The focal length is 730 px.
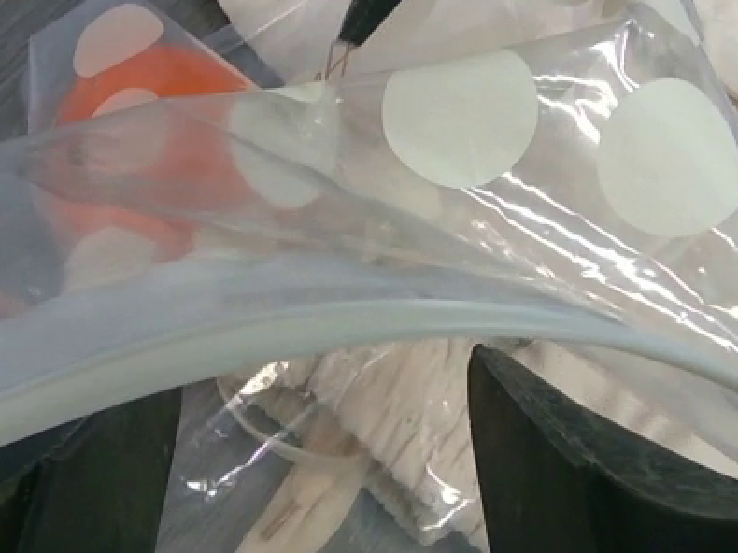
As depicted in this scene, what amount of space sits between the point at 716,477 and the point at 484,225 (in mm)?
67

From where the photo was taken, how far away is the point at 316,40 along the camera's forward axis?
27.0cm

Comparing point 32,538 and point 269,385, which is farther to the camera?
point 269,385

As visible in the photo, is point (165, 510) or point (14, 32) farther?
point (14, 32)

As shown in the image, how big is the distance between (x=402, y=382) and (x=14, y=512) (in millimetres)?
146

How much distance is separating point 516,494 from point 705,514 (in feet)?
0.174

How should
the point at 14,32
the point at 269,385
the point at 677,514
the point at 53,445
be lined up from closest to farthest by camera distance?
the point at 677,514 < the point at 53,445 < the point at 269,385 < the point at 14,32

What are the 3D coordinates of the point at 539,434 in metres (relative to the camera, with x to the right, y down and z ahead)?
(0.023, 0.021, 0.100)

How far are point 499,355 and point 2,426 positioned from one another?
84 millimetres

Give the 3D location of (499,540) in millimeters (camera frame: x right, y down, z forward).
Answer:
(22, 44, 123)

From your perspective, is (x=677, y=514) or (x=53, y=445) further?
(x=53, y=445)

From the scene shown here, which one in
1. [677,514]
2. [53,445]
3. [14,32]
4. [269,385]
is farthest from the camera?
[14,32]

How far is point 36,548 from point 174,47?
0.529ft

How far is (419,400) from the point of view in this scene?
0.209 metres

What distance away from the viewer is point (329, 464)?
0.215 meters

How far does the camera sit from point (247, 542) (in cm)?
21.3

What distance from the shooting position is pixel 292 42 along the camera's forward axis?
0.271m

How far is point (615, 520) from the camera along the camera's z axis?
7.5 cm

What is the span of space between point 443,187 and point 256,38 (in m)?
0.162

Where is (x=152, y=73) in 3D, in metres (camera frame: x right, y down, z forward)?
(-0.060, -0.056, 0.200)

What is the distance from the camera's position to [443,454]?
20.9 cm

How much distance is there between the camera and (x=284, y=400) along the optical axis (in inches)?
8.57

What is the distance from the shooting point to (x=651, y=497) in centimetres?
7.3
